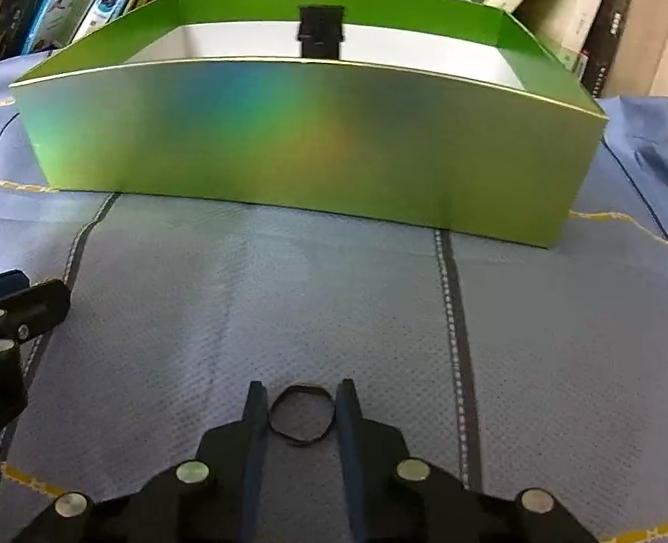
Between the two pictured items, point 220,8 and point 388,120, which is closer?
point 388,120

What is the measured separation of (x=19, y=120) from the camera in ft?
0.858

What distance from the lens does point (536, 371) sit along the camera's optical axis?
0.138 meters

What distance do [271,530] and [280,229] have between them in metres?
0.123

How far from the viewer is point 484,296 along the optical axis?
162 millimetres

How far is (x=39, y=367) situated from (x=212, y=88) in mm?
130

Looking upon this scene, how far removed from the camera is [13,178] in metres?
0.210

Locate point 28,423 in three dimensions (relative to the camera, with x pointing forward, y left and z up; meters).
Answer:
(0.113, 0.112, -0.055)

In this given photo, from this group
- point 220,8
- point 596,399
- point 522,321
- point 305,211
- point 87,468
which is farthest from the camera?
point 220,8

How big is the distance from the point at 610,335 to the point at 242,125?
0.588 feet

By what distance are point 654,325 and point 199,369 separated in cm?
20.1

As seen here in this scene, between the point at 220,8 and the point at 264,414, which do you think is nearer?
the point at 264,414

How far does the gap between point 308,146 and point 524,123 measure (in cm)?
8.6

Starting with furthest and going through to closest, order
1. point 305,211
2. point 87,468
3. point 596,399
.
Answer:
point 305,211
point 596,399
point 87,468

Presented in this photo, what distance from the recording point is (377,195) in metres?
0.175

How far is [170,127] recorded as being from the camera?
0.160 metres

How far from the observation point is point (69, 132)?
0.166m

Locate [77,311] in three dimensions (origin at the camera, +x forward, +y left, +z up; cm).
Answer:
(14.7, 10.6, -1.6)

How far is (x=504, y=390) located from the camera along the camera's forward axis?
13.3cm

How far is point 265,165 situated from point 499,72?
0.217 metres

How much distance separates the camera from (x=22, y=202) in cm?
19.3

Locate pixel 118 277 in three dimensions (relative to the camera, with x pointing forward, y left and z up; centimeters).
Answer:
(15.9, 9.2, -0.2)

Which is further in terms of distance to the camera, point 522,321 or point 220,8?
point 220,8
